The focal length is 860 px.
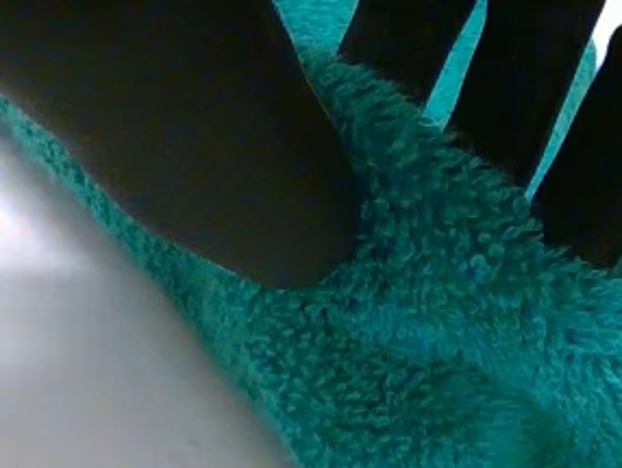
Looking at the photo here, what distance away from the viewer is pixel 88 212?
17.5 cm

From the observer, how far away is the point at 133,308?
0.169 meters

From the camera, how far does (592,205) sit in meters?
0.120

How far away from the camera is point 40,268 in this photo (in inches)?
6.45

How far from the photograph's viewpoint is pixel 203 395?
164 millimetres

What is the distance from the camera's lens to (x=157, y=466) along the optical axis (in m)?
0.151

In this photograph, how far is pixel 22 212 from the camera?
169mm

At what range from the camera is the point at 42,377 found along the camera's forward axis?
15.1 cm

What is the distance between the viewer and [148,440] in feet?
0.502
